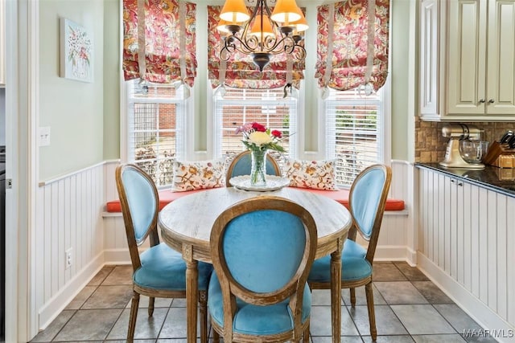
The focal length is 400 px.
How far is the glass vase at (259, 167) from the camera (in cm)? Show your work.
Opposite edges: (258, 149), (258, 186)
Real span ≈ 23.8 cm
Apparent span = 186 - 149 = 37 px
Depth = focal length · real span / apparent span = 400 · 23.8 / 37 = 257.3 cm
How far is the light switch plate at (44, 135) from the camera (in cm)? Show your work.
Opposite edges: (44, 126), (44, 146)
Real span ≈ 12.3 cm
Apparent span = 146 - 126 = 20 px
Depth = focal length · real span / apparent span = 400 · 12.3 / 20 = 246.0 cm
